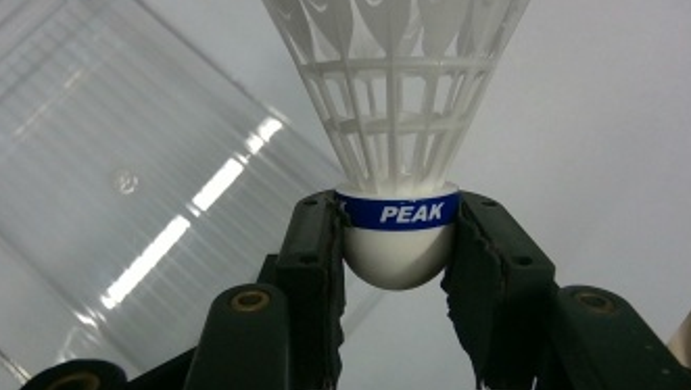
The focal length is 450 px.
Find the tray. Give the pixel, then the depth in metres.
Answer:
(34, 153), 0.284 metres

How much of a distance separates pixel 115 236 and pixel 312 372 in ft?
0.77

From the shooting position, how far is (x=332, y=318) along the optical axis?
0.261 feet

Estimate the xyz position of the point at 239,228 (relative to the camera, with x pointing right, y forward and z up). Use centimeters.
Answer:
(-6.5, 27.5, -2.1)

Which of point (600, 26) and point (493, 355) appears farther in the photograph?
point (600, 26)

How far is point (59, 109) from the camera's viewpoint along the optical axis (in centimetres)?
29.0

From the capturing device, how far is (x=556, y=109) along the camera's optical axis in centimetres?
29.3

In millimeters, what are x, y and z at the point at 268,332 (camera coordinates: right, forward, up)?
(-11, 64, -20)

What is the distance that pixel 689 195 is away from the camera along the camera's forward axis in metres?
0.28

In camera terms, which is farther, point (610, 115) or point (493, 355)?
point (610, 115)

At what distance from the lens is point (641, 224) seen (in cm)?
27.8

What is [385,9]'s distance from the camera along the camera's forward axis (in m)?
0.07

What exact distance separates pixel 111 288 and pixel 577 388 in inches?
10.64

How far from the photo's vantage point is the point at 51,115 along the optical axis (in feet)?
0.95

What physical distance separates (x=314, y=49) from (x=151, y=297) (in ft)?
0.77

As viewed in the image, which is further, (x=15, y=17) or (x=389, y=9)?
(x=15, y=17)

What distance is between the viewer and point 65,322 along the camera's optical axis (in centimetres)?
26.3

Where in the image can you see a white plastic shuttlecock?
(395, 122)
